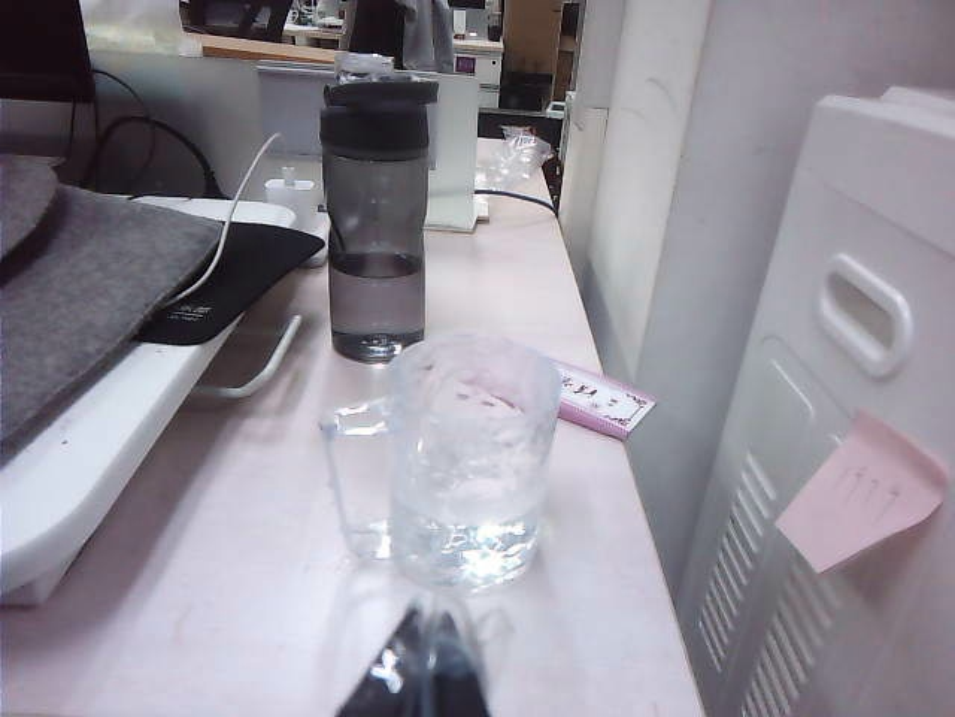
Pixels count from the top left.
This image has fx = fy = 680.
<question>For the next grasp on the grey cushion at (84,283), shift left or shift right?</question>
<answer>left</answer>
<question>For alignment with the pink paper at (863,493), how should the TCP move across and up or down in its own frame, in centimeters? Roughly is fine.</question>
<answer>right by 18 and down by 13</answer>
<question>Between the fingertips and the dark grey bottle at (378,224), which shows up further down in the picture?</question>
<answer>the fingertips</answer>
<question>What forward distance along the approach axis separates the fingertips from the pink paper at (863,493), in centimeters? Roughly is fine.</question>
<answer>19</answer>
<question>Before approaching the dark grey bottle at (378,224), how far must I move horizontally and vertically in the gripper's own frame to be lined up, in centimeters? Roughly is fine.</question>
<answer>left by 7 and down by 6</answer>
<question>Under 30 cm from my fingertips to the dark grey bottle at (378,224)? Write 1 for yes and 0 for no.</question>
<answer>0</answer>
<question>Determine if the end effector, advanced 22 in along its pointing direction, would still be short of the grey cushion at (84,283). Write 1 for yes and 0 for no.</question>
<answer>0</answer>
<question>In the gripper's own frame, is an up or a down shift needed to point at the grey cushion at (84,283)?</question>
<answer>down</answer>
